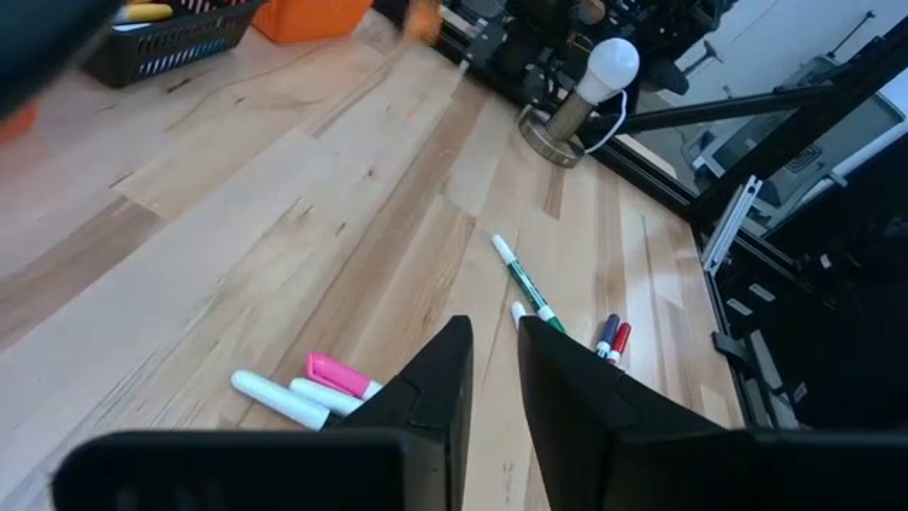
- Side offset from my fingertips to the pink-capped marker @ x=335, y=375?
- Approximately 3.0 inches left.
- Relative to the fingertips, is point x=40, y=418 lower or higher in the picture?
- In the picture, point x=40, y=418 appears lower than the fingertips.
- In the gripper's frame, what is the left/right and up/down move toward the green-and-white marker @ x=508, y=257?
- Go 1.3 inches right and 3.2 inches down.
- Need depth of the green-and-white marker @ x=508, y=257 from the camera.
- I'd estimate 15.8 inches.
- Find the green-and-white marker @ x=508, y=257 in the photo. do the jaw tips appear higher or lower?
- The jaw tips are lower in the photo.
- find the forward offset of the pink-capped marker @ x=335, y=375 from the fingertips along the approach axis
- Looks like 4.6 inches.
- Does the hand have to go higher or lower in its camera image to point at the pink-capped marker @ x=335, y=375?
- Down, in its own frame.
